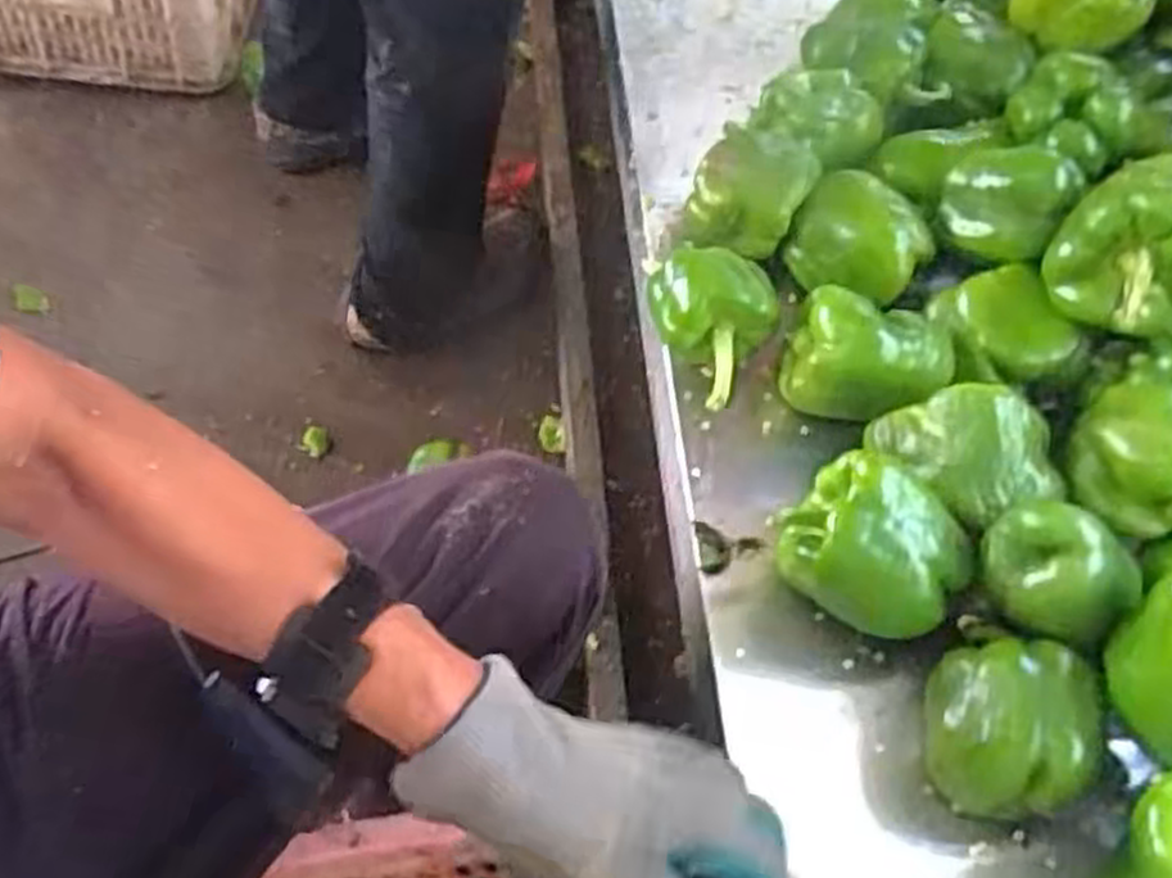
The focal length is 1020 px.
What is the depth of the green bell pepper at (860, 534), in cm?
50.1
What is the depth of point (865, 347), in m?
0.541
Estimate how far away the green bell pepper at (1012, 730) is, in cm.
47.7
